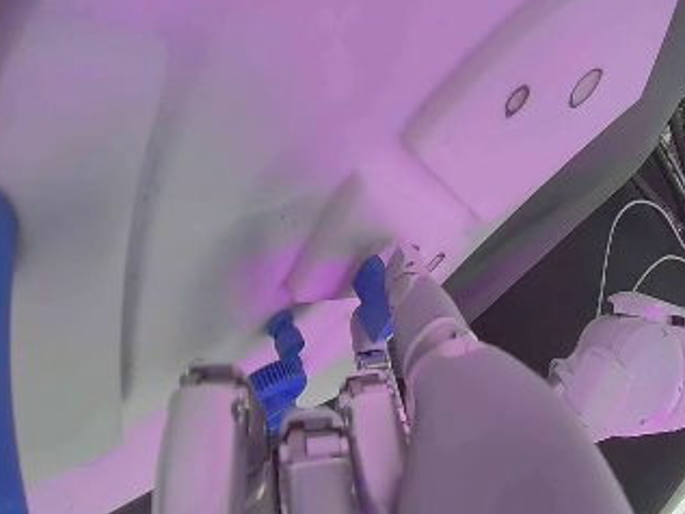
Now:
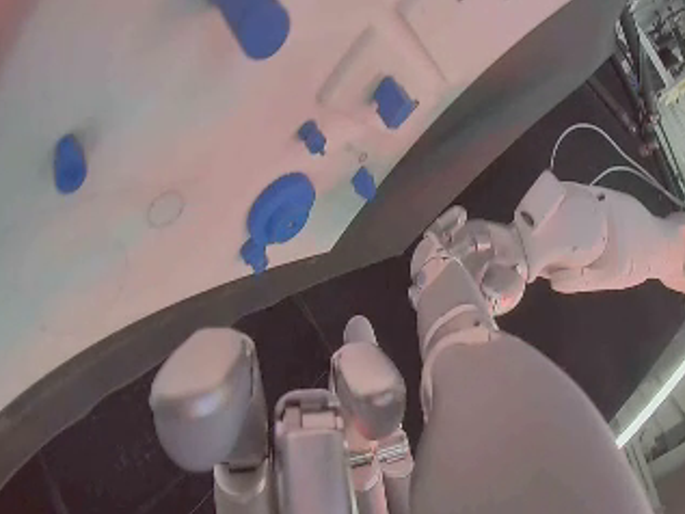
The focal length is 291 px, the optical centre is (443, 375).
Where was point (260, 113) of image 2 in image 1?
[186, 332]
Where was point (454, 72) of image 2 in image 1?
[490, 207]
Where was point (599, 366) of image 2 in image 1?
[635, 473]
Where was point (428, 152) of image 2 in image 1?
[457, 285]
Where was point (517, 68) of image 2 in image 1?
[565, 184]
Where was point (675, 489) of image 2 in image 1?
out of view
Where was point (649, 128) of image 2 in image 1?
out of view
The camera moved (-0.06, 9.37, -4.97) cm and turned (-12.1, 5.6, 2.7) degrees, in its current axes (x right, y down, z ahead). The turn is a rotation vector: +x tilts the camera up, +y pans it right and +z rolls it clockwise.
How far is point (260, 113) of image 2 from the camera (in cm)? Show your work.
Match in image 1: (186, 332)
Lens distortion: too large to triangulate
Depth by eye ≈ 11.8 cm
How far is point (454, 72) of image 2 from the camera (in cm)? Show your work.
Match in image 1: (490, 207)
Lens distortion: too large to triangulate
Depth by eye ≈ 21.0 cm
